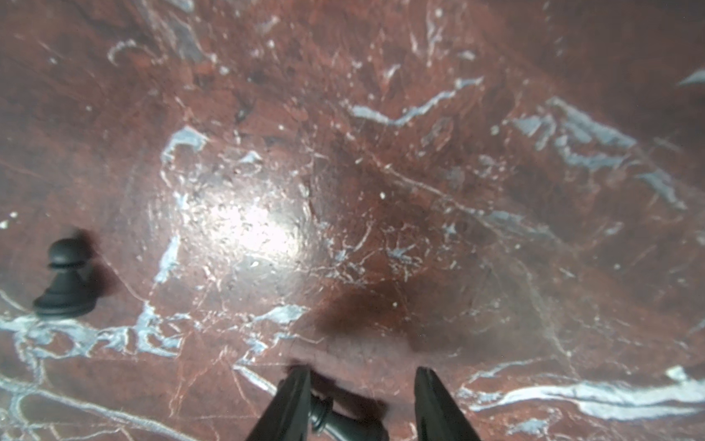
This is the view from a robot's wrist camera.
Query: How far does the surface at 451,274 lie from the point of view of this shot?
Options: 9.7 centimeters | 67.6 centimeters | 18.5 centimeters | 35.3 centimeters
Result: 9.7 centimeters
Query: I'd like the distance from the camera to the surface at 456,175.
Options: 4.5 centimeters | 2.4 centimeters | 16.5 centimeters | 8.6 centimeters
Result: 8.6 centimeters
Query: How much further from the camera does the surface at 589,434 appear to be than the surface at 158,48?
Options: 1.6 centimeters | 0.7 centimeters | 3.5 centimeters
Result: 3.5 centimeters
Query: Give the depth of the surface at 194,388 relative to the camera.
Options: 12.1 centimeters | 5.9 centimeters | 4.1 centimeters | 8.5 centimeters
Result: 12.1 centimeters
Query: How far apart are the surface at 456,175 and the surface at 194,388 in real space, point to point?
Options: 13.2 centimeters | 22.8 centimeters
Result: 13.2 centimeters
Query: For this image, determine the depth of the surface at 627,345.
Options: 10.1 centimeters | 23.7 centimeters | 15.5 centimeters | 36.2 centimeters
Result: 10.1 centimeters
